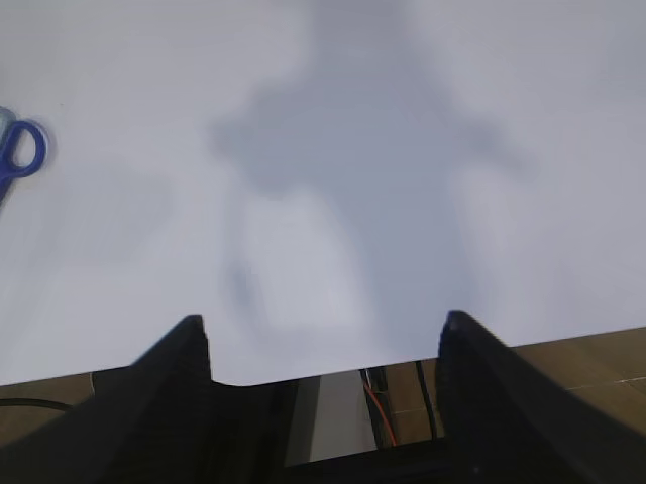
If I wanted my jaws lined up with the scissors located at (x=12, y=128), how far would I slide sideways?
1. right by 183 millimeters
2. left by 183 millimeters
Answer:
2
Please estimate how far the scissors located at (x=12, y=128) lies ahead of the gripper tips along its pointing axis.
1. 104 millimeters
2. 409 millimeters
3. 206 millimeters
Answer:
3
